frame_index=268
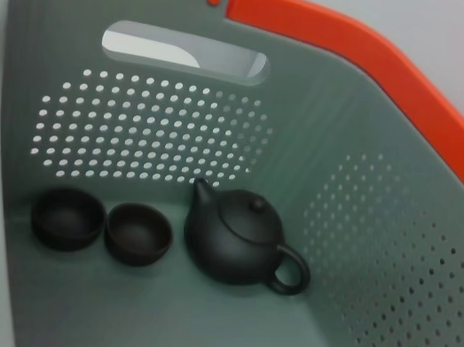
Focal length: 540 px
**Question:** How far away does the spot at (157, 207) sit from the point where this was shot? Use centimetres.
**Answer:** 42.8 cm

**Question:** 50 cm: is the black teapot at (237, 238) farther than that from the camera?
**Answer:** No

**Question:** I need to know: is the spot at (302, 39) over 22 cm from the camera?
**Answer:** Yes

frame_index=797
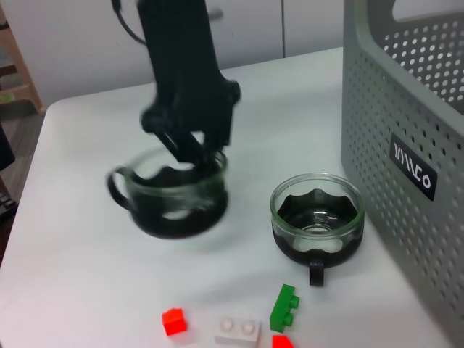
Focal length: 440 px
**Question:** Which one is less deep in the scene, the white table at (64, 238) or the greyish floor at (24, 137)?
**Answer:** The white table

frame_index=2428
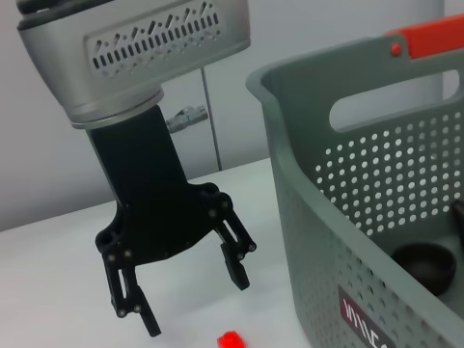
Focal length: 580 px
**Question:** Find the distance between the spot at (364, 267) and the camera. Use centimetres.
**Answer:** 26.4 cm

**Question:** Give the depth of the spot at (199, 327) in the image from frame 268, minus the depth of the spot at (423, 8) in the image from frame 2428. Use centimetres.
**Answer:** -35.2 cm

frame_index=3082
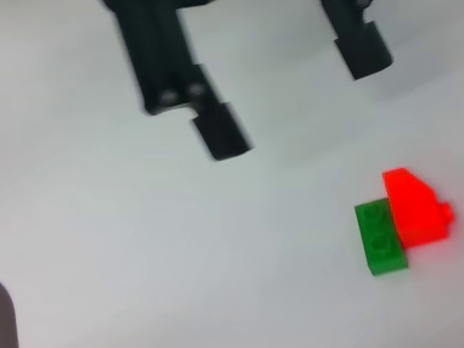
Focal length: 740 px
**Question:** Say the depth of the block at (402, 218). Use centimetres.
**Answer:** 30.8 cm

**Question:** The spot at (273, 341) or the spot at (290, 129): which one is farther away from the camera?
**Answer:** The spot at (290, 129)

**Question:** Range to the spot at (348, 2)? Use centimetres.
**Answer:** 29.2 cm

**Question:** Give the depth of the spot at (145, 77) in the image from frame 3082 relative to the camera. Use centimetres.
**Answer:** 25.0 cm

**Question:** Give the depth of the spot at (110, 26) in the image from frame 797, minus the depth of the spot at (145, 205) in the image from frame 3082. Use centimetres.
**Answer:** 25.8 cm

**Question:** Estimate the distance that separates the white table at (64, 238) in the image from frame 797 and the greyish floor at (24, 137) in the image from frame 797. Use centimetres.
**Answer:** 178.9 cm

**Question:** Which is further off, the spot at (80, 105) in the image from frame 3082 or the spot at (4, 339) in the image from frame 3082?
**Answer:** The spot at (4, 339) in the image from frame 3082

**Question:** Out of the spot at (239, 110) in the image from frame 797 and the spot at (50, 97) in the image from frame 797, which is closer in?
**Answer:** The spot at (239, 110) in the image from frame 797

